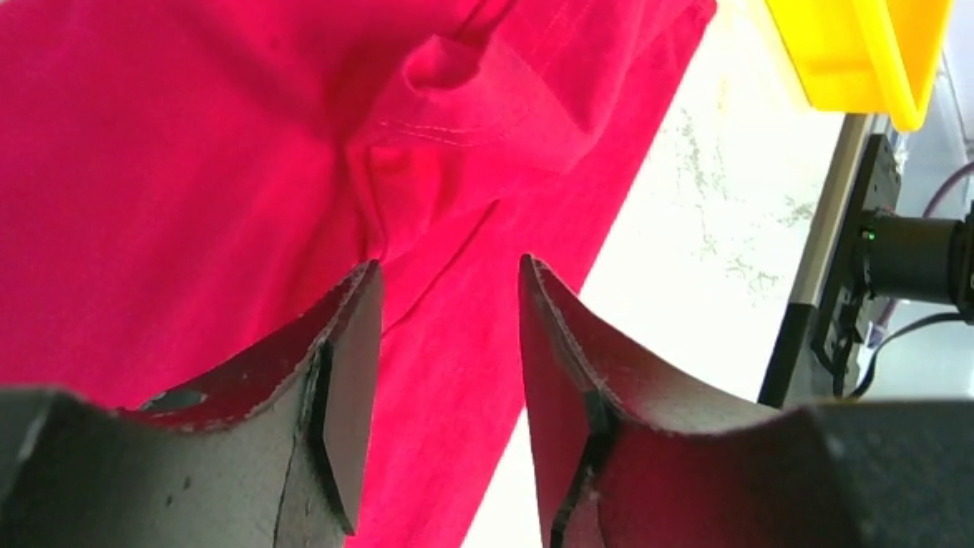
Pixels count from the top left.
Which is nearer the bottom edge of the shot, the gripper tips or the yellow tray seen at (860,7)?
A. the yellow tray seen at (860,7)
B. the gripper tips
B
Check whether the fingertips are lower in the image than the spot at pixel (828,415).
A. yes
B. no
B
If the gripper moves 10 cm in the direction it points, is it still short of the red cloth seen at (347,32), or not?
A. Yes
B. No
B
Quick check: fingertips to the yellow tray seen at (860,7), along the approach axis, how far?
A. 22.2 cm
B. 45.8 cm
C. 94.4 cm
A
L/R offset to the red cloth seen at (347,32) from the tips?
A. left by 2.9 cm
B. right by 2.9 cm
A
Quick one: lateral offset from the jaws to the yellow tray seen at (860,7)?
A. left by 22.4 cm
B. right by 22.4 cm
B
